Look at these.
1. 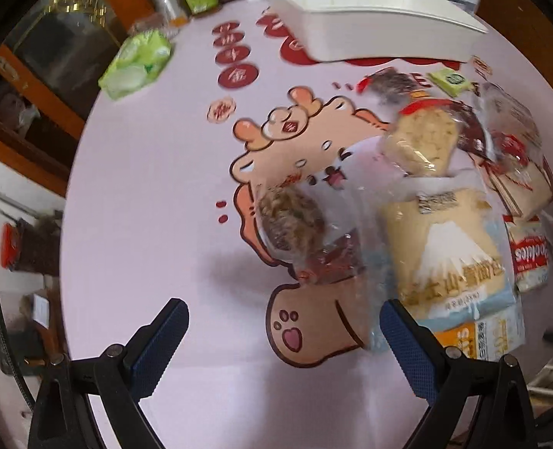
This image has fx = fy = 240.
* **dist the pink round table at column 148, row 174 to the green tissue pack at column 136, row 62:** 24 centimetres
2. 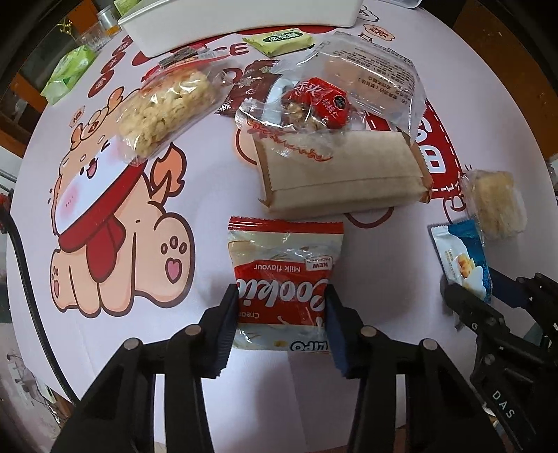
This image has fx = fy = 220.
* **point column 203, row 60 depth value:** 13 centimetres
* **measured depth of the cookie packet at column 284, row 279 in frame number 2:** 11 centimetres
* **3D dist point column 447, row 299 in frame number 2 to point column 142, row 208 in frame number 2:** 23 centimetres
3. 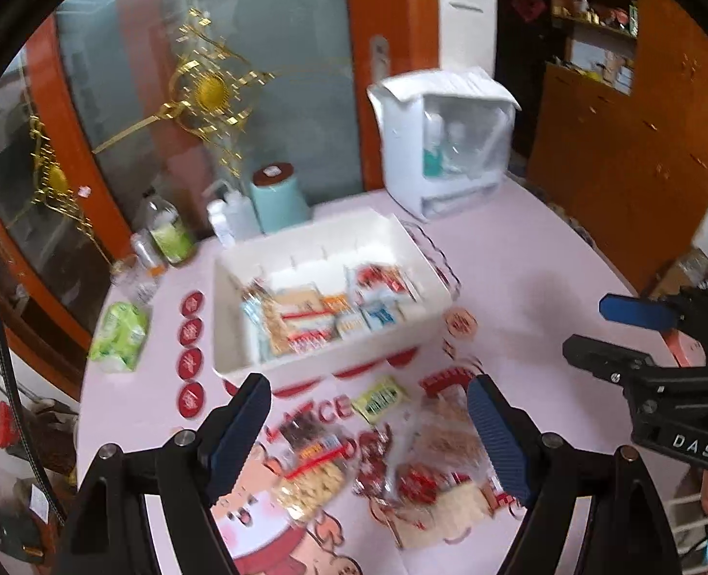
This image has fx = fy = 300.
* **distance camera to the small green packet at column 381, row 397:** 36 centimetres
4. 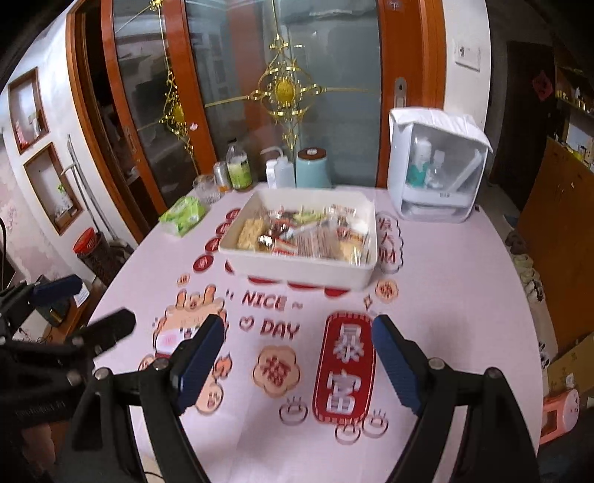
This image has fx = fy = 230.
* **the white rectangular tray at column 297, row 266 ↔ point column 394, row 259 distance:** 24 centimetres
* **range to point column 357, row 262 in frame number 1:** 17 centimetres
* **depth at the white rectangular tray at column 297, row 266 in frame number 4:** 42 centimetres
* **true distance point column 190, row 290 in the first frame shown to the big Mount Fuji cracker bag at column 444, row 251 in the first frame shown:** 21 centimetres
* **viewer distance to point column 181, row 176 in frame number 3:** 56 centimetres
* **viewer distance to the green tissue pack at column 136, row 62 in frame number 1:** 28 centimetres
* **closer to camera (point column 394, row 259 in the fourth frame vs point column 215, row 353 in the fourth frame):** Point column 215, row 353 in the fourth frame
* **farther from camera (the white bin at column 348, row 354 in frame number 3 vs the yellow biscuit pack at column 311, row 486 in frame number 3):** The white bin
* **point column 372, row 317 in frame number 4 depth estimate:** 40 centimetres
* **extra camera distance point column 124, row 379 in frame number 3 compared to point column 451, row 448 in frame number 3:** 13 centimetres
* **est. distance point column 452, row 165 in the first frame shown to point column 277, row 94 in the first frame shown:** 20 centimetres
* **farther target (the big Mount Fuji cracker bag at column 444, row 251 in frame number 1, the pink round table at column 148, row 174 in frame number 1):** The pink round table
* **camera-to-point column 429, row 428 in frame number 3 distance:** 31 centimetres
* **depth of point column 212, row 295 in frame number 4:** 47 centimetres
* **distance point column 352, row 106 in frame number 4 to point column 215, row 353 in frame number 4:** 72 centimetres
